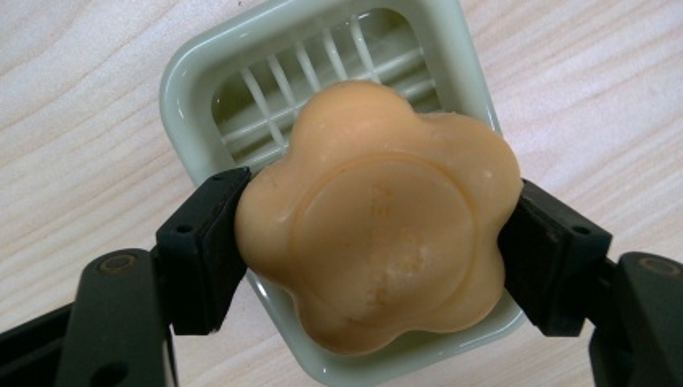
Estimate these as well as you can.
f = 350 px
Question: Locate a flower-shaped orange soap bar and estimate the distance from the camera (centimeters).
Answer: x=374, y=215, 7.3 cm

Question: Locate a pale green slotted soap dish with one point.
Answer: x=266, y=49

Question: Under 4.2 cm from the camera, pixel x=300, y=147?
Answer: nope

